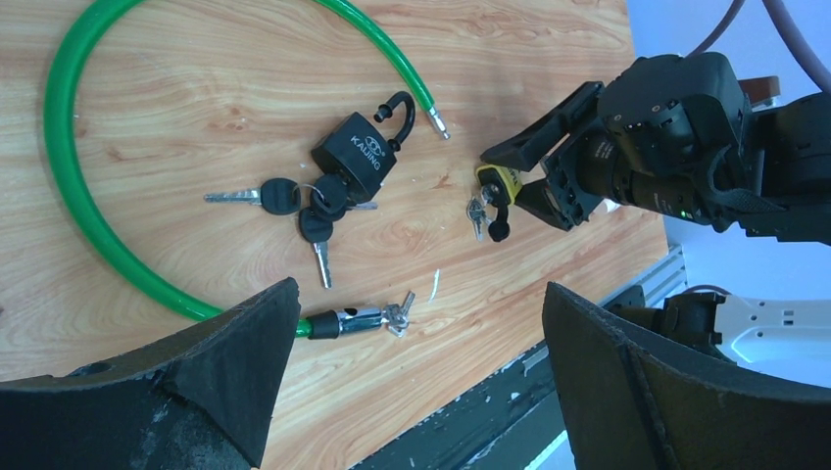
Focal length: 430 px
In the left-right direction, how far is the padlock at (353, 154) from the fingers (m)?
left: 0.051

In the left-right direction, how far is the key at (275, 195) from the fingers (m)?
left: 0.103

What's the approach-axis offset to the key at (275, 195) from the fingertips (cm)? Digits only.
13.1

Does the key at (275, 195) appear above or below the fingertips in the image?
above

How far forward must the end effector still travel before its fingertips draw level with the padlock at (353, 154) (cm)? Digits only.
16.8

